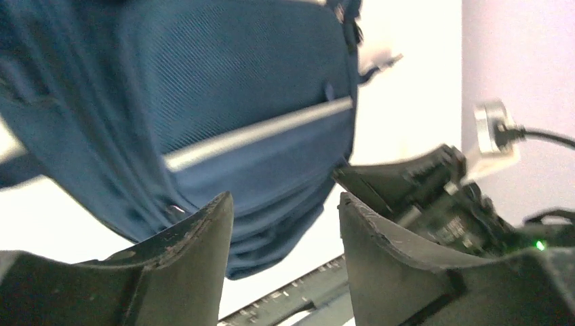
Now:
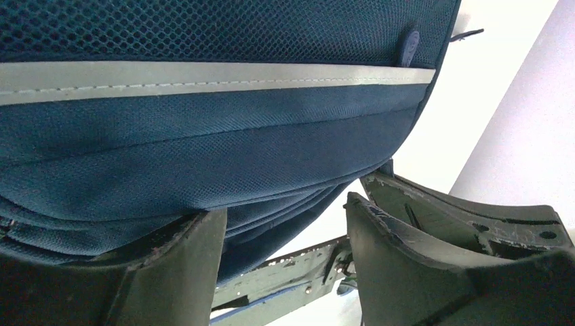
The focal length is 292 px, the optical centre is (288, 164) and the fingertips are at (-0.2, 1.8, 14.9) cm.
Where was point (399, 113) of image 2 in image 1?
[338, 129]
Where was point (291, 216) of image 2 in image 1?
[306, 210]
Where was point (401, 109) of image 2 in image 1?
[338, 126]
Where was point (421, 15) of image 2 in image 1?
[328, 74]
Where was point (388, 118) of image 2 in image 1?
[335, 131]
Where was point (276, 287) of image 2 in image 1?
[334, 292]
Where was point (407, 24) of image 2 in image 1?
[322, 81]
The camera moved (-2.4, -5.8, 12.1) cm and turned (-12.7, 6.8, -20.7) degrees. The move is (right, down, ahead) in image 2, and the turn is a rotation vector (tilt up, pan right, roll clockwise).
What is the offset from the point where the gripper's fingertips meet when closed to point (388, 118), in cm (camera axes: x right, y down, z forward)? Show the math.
In image 1: (335, 131)
Lens distortion: small
Corrected for the turn = (335, 131) rotated by (12.7, -6.8, 20.7) degrees = (323, 79)
Shift in x = 323 - 388 = -65 px
Pixels from centre = 323 - 288 = 35 px
Depth = (focal length × move right - pixels from centre × move ahead) / shift = (292 × (-2.4) - 35 × 12.1) / (-65) = (-700.8 - 423.5) / (-65) = -1124.3 / (-65) = 17.3 cm
Right of the camera = (x - centre x) × depth / focal length = (388 - 288) × 17.3 / 292 = 5.9 cm
Down from the camera = (y - centre y) × depth / focal length = (118 - 164) × 17.3 / 292 = -2.7 cm
Offset = (right, down, depth) - fingertips = (5.9, -2.7, 17.3) - (-0.2, 1.8, 14.9) = (6.1, -4.5, 2.4) cm
Between the fingers? no
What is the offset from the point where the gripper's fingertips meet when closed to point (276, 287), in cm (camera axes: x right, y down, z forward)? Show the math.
In image 1: (334, 292)
Lens distortion: small
Corrected for the turn = (334, 292) rotated by (12.7, -6.8, 20.7) degrees = (264, 223)
Shift in y = 223 - 287 = -64 px
Pixels from centre = 223 - 164 = 59 px
Depth = (focal length × move down - pixels from centre × move ahead) / shift = (292 × (-5.8) - 59 × 12.1) / (-64) = (-1693.6 - 713.9) / (-64) = -2407.5 / (-64) = 37.6 cm
Right of the camera = (x - centre x) × depth / focal length = (276 - 288) × 37.6 / 292 = -1.5 cm
Down from the camera = (y - centre y) × depth / focal length = (287 - 164) × 37.6 / 292 = 15.8 cm
Offset = (right, down, depth) - fingertips = (-1.5, 15.8, 37.6) - (-0.2, 1.8, 14.9) = (-1.3, 14.0, 22.7) cm
Between the fingers? no
